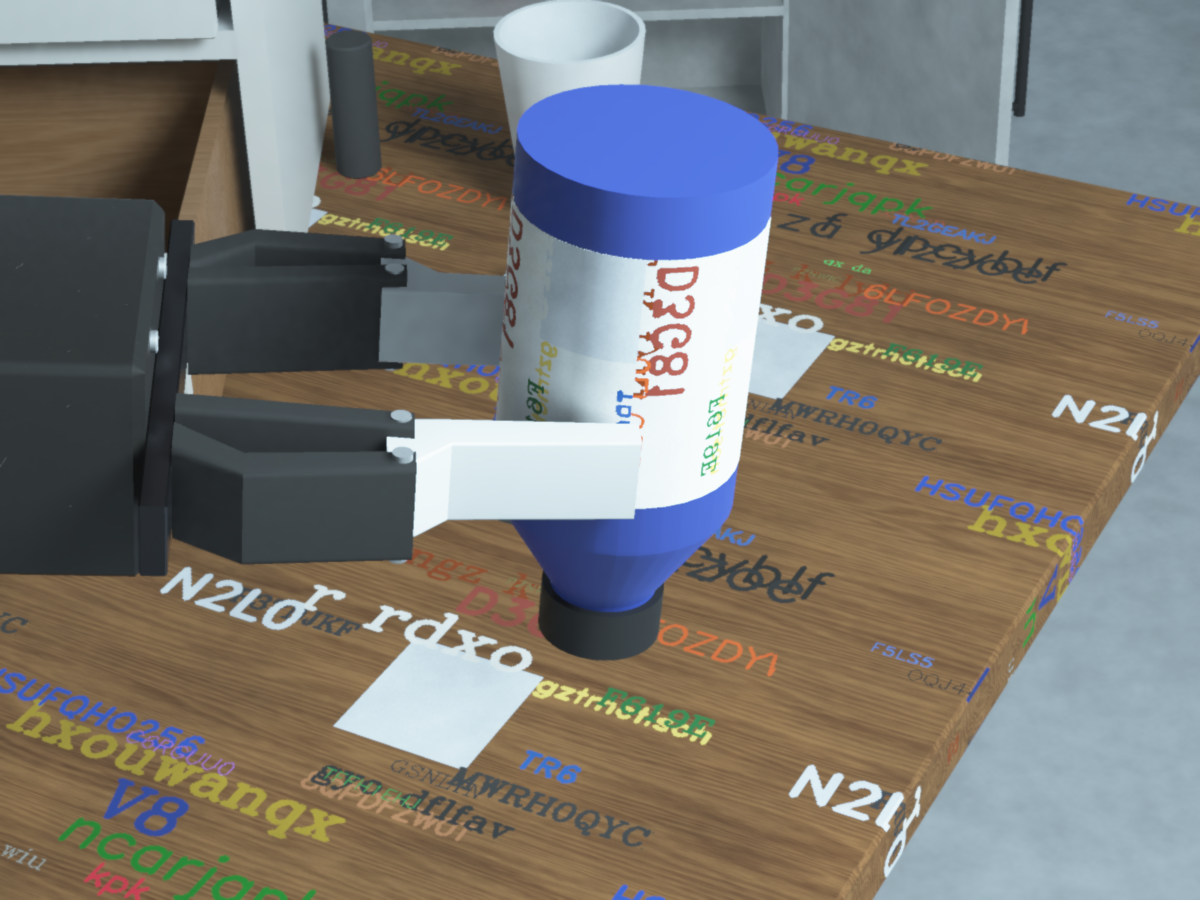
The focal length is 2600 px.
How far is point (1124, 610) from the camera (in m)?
2.499
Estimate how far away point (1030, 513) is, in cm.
117.4
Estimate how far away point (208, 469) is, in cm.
54.7
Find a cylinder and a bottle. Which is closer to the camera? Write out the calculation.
Cylinder: pixel (353, 104), depth ≈ 143.0 cm
Bottle: pixel (634, 330), depth ≈ 56.5 cm
Depths: 56.5 < 143.0
Closer to the camera: bottle
